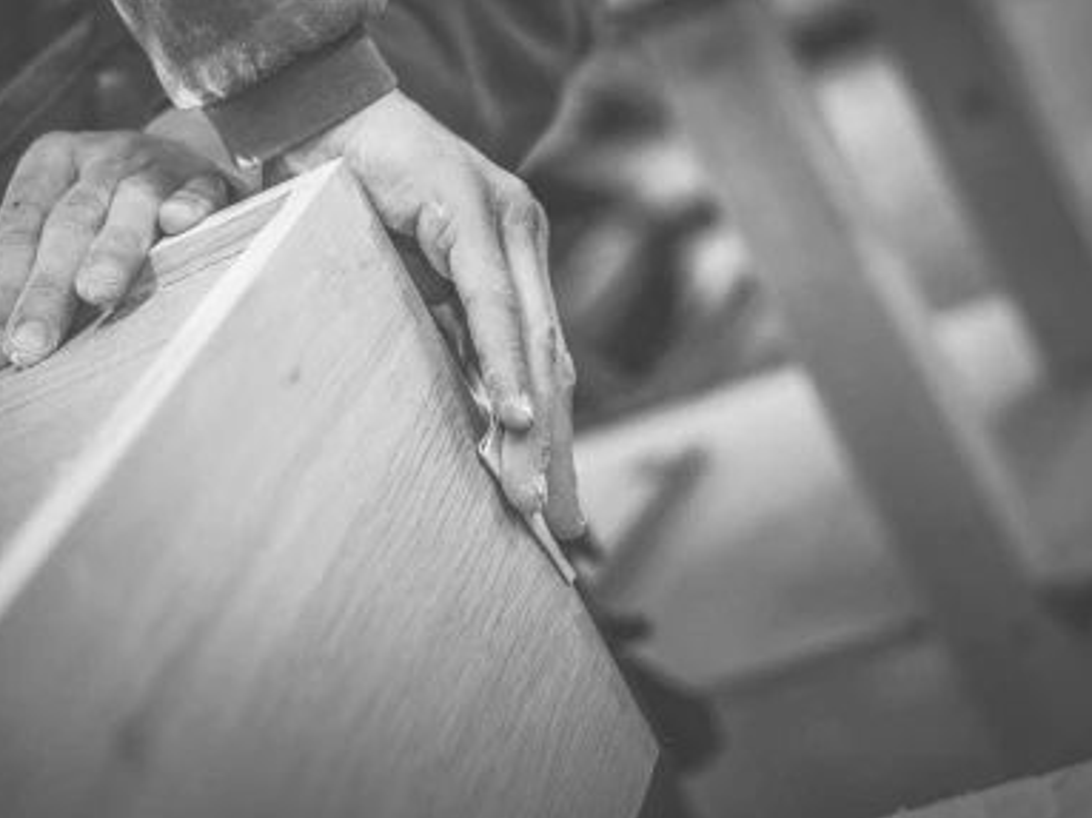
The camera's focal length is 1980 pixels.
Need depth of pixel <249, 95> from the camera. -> That's 0.834 meters.
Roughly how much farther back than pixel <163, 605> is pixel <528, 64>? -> That's about 0.543 meters.
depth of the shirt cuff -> Maybe 0.828 meters.
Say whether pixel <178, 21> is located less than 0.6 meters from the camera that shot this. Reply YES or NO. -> NO
